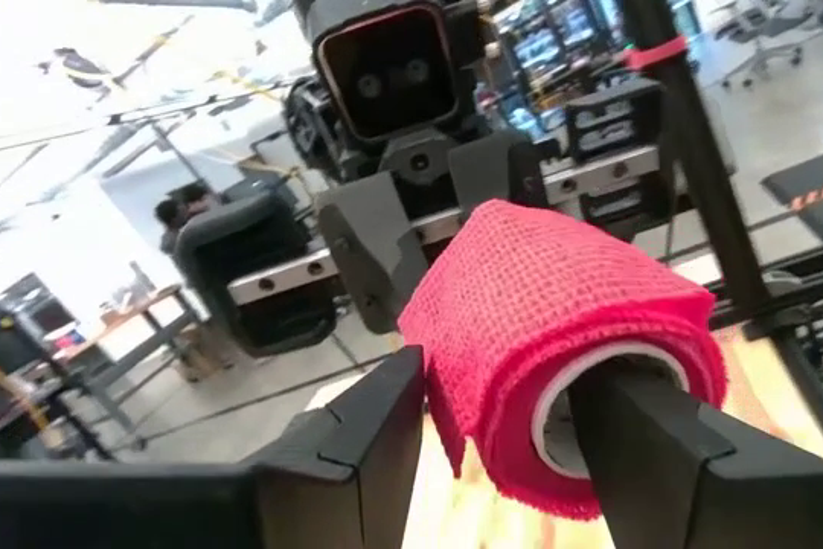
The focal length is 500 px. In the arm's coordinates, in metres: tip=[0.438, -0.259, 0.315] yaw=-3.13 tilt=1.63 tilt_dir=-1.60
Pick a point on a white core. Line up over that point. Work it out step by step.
White core: at (563, 415)
Going straight down, the gripper lands at: (502, 365)
Error right in the picture ≈ 0.008 m
Error up in the picture ≈ -0.018 m
Picture right, in the arm's axes = (cos(yaw), sin(yaw)) = (cos(-3.13), sin(-3.13)) = (-1.000, -0.012)
Picture up, in the arm's axes = (-sin(yaw), cos(yaw)) = (0.012, -1.000)
Move = error right × picture right + error up × picture up = 0.008 × (-1.000, -0.012) + (-0.018) × (0.012, -1.000) = (-0.008, 0.018) m
Target = tip + move = (0.438, -0.259) + (-0.008, 0.018) = (0.430, -0.241) m
Length of the move = √((-0.008)² + 0.018²) = 0.01970 m
Lined up before the move (within 0.02 m)? 0.01970 < 0.02, so yes
